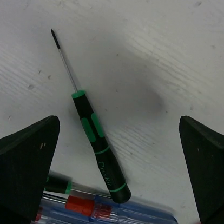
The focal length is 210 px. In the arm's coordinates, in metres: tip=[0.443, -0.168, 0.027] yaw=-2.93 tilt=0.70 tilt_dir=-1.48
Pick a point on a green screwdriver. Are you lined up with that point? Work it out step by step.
Green screwdriver: at (97, 140)
Spot straight below the gripper: (116, 112)
Offset right in the image ~ -0.017 m
Offset up in the image ~ -0.020 m
Image right, in the arm's axes = (cos(yaw), sin(yaw)) = (cos(-2.93), sin(-2.93)) = (-0.978, -0.210)
Image up, in the arm's axes = (-sin(yaw), cos(yaw)) = (0.210, -0.978)
Move = offset right * image right + offset up * image up = -0.017 * (-0.978, -0.210) + (-0.020) * (0.210, -0.978) = (0.012, 0.023) m
Goal = tip + move = (0.443, -0.168) + (0.012, 0.023) = (0.455, -0.145) m
Length of the move = sqrt(0.012**2 + 0.023**2) = 0.026 m
Lined up (within 0.02 m)? 0.026 >= 0.02, so no
